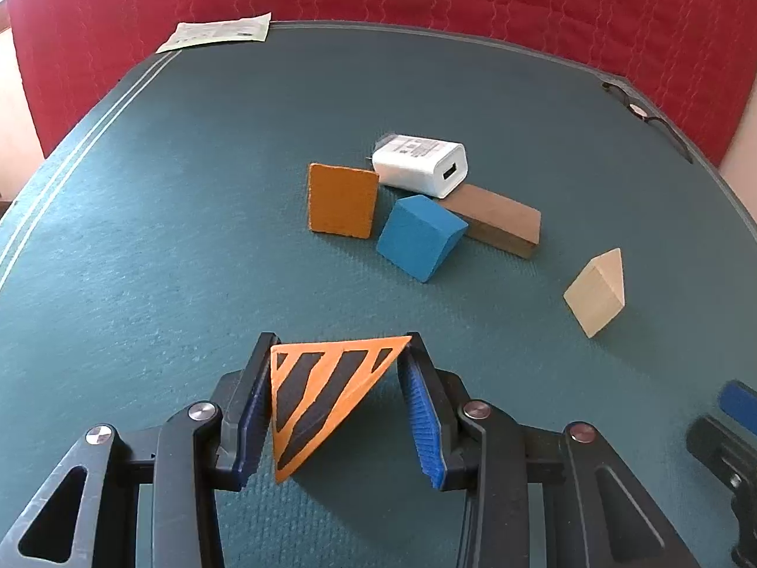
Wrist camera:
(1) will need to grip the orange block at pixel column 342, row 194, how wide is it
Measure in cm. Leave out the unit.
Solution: 2.9
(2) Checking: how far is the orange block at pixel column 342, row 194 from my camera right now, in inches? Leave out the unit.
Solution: 6.1
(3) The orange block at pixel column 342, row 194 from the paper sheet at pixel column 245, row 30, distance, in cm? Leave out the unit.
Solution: 37.9
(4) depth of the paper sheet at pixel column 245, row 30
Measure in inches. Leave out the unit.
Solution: 15.7
